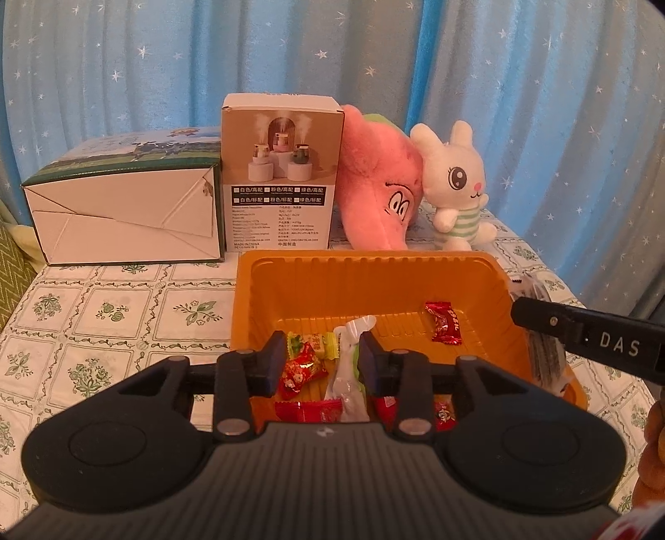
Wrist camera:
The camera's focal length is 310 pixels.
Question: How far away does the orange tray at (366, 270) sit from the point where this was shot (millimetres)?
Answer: 299 mm

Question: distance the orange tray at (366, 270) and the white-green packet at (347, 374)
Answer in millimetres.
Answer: 108 mm

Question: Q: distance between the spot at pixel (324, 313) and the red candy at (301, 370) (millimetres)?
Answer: 84 mm

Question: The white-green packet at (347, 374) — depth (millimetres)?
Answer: 228 mm

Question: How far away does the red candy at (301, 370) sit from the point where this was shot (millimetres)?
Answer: 239 mm

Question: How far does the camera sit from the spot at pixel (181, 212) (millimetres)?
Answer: 321 mm

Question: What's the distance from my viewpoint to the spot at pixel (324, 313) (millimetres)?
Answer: 313 mm

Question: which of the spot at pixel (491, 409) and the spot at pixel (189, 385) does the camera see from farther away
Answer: the spot at pixel (189, 385)

